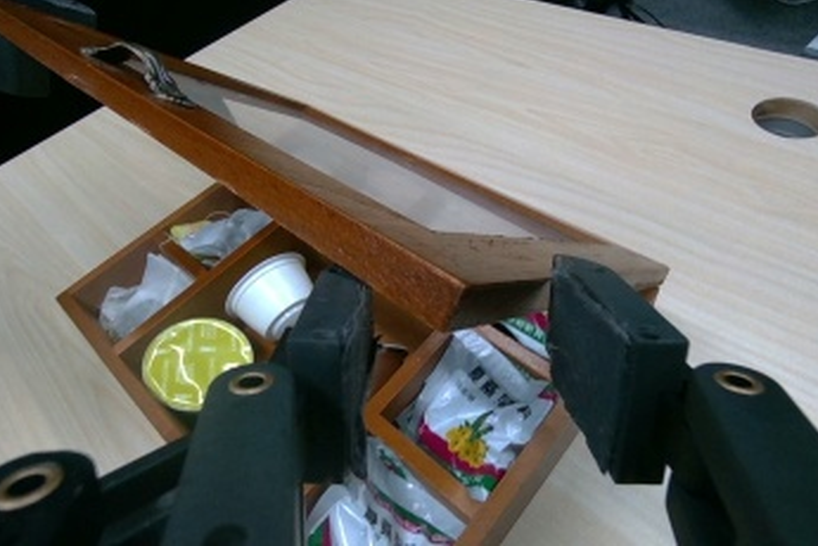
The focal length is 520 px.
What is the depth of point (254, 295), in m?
0.28
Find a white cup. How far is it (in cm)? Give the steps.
Location: (269, 295)
Endpoints: (248, 321), (305, 264)
Span in pixels = √((305 - 248)² + (321 - 264)²) = 81 px
Real span ≈ 4.4 cm
Depth = focal length × real span / span in pixels = 520 × 4.4 / 81 = 28.2 cm
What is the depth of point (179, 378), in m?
0.26
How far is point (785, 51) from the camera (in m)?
1.42
